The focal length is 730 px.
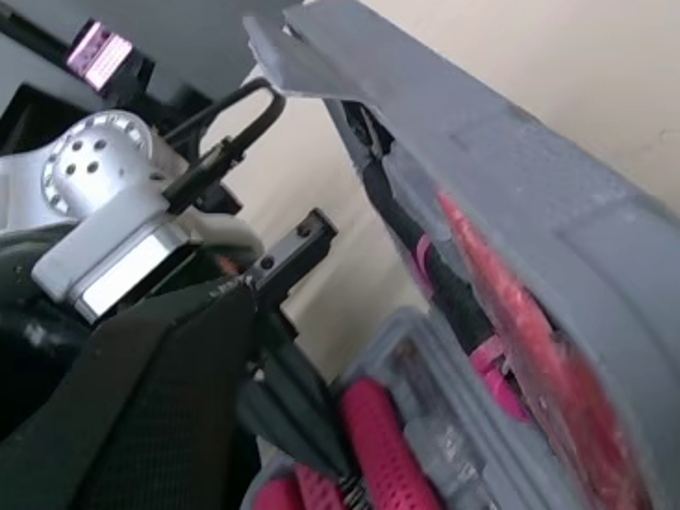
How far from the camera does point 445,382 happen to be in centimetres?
26.3

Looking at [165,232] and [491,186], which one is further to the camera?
[165,232]

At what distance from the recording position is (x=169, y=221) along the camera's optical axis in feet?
0.89

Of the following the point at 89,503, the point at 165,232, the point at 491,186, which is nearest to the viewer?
the point at 89,503

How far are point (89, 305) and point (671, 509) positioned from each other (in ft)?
0.76

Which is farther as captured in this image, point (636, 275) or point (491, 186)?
point (491, 186)

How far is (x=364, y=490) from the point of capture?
26.7 centimetres

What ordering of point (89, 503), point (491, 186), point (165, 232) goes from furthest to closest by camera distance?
1. point (165, 232)
2. point (491, 186)
3. point (89, 503)

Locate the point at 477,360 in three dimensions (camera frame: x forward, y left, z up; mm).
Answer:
(218, -41, -32)

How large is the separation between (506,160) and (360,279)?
0.28 metres

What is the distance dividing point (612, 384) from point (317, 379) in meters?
0.22

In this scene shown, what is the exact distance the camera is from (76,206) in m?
0.28

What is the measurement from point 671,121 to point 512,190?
183 mm

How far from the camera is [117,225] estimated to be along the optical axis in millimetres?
268

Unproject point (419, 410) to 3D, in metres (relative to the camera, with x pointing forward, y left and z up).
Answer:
(0.269, -0.029, -0.057)

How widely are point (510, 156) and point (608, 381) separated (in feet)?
0.14

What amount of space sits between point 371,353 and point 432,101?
0.626ft

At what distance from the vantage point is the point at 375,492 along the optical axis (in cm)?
25.7

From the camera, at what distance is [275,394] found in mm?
275

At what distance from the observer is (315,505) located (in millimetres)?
282

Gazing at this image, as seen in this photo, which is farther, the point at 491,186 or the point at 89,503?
the point at 491,186

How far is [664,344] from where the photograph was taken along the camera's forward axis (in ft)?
0.23

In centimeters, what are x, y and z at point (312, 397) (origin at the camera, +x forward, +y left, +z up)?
(27.8, 1.0, -5.3)
